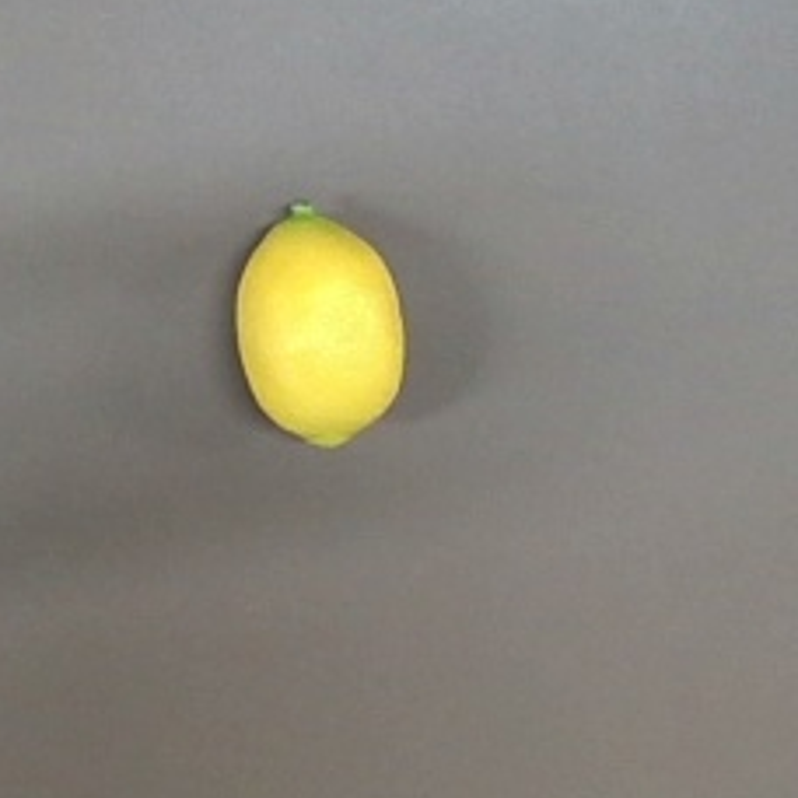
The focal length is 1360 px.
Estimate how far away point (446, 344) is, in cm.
56.0
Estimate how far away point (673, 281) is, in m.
0.55
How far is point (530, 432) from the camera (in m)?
0.57
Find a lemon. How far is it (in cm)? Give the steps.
Location: (316, 330)
Edge pixels: (247, 259), (393, 405)
Size in the image = sqrt((393 - 247)**2 + (405 - 259)**2) = 206 px
Actual size ~ 7.8 cm
Distance = focal length * actual size / size in the image = 1360 * 7.8 / 206 = 51.5 cm
